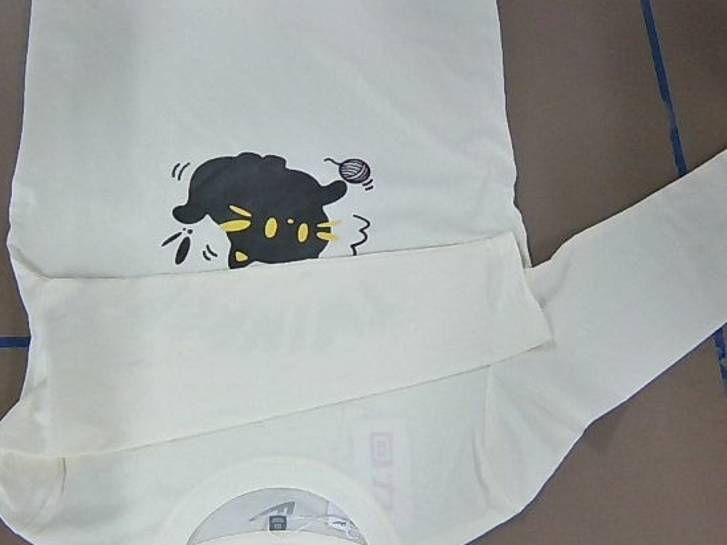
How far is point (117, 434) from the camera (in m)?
0.78
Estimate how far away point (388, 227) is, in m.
0.88
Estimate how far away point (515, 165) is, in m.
0.92
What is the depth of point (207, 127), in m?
0.92
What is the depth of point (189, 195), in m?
0.88
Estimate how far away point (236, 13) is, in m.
0.98
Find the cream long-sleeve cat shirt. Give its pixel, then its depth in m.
(281, 291), 0.841 m
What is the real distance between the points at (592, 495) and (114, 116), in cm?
57.4
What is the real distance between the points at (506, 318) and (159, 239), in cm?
32.9
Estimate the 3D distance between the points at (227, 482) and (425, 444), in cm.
17.2
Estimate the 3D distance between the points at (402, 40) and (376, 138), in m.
0.12
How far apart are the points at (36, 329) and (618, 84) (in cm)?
62.9
